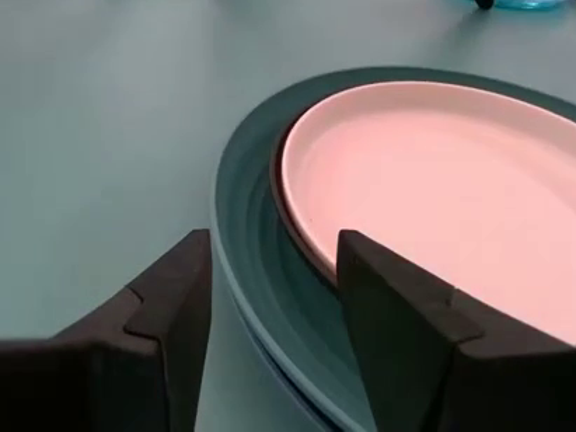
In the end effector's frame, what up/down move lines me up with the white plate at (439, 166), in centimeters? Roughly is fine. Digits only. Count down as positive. 3
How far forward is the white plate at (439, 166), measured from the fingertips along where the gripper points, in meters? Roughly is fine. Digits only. 0.15
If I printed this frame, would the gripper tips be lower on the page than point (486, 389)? no
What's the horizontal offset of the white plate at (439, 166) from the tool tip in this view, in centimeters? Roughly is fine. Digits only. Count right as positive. 11
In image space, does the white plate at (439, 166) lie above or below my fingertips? above
